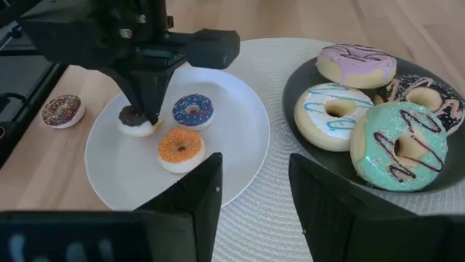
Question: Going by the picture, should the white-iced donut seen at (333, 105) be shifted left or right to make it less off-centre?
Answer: left

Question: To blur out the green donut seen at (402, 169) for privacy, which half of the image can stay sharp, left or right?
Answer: left

